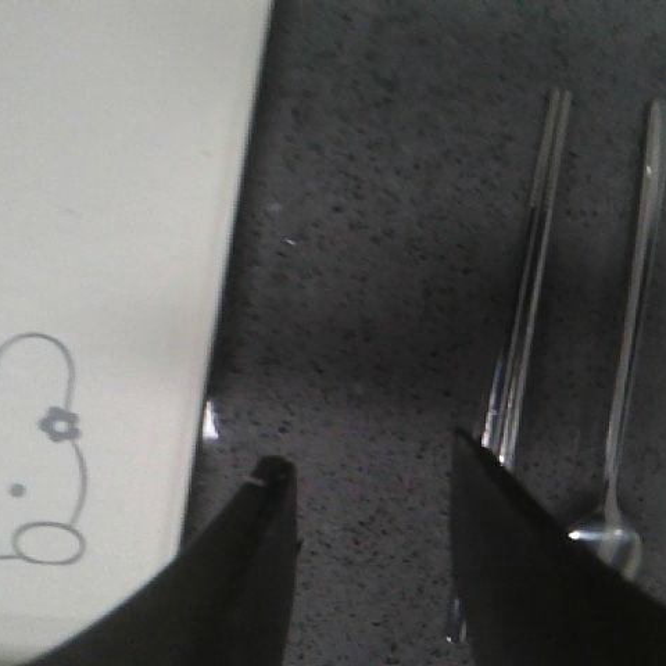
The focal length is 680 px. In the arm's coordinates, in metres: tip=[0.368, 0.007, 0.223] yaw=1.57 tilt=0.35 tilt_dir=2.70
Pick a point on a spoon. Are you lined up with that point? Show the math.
Spoon: pixel (608, 533)
Spot straight below the gripper: (329, 401)
Gap right in the image ~ 0.096 m
Gap up in the image ~ -0.051 m
Image right, in the arm's axes = (cos(yaw), sin(yaw)) = (cos(1.57), sin(1.57)) = (0.001, 1.000)
Image up, in the arm's axes = (-sin(yaw), cos(yaw)) = (-1.000, 0.001)
Move = gap right * image right + gap up * image up = 0.096 * (0.001, 1.000) + (-0.051) * (-1.000, 0.001) = (0.051, 0.096) m
New position = tip + move = (0.368, 0.007) + (0.051, 0.096) = (0.419, 0.103) m
Distance to move = sqrt(0.051**2 + 0.096**2) = 0.109 m
Lined up (within 0.02 m)? 0.109 >= 0.02, so no
